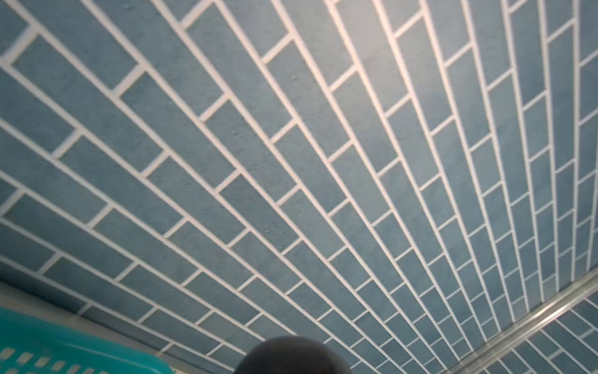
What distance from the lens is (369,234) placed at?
0.430 m

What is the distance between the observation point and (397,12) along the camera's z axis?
311mm

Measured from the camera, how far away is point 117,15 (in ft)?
0.835

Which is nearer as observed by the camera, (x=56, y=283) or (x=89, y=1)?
(x=89, y=1)

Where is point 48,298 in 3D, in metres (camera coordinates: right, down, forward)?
(-0.294, 0.123, 0.334)

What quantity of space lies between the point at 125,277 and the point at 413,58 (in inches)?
16.11

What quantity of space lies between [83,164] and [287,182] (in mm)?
206

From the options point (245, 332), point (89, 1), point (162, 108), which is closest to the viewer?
point (89, 1)

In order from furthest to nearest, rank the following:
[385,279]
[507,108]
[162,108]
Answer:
[385,279]
[507,108]
[162,108]

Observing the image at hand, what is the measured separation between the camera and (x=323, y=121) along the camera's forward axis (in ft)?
1.107

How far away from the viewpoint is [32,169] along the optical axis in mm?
279

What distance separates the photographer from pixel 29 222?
0.296 metres

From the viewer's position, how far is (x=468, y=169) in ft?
1.401

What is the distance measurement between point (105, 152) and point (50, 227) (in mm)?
100

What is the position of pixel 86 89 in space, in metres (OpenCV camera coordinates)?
(-0.185, -0.077, 0.268)

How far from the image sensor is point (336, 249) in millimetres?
425

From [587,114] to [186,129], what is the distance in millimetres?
559

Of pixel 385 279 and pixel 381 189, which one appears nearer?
pixel 381 189

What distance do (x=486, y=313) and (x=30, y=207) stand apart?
81.9 centimetres

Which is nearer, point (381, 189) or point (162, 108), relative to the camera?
point (162, 108)

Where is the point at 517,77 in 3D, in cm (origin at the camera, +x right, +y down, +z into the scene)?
(27.6, -12.6, 38.0)

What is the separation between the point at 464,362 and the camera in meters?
0.707

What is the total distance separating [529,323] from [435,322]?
0.300 meters
